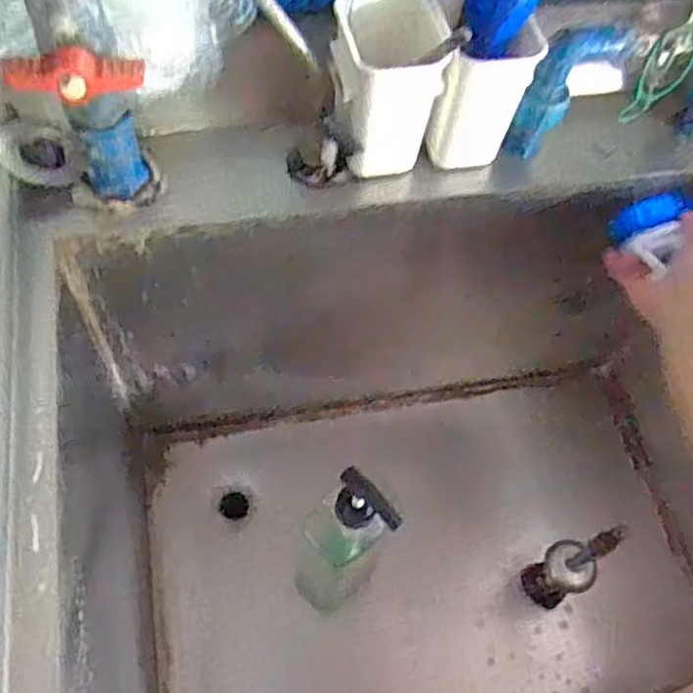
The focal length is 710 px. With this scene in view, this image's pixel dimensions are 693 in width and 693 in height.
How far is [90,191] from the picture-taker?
1.851 feet

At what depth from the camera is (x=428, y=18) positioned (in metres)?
0.534

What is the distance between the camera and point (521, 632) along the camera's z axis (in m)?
0.822

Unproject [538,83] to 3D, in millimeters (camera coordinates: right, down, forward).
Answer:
(150, -206, 564)

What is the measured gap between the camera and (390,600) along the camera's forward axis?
830 mm

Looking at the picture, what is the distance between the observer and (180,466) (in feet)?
2.871

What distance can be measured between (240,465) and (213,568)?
129 mm

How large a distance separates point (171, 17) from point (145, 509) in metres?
0.547

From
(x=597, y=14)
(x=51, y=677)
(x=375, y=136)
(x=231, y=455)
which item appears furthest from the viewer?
(x=231, y=455)

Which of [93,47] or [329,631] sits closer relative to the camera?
[93,47]

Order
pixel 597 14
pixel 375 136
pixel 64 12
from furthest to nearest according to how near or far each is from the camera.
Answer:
pixel 597 14 > pixel 375 136 > pixel 64 12

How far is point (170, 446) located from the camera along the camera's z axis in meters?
0.882

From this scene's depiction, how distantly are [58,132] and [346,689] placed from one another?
64.1 cm

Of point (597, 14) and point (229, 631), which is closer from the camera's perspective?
point (597, 14)

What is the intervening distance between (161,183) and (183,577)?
45.9cm

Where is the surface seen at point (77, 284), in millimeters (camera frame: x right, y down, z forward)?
(-225, -52, 593)

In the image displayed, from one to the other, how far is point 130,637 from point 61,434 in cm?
24.2

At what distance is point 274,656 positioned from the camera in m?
0.793

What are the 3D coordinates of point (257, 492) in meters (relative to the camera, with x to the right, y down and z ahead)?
(-0.111, 0.180, 0.877)

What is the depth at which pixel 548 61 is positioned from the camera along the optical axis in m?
0.547

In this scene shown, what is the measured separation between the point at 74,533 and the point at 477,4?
0.479 m

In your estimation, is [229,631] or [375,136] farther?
[229,631]

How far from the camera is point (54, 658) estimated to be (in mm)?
404
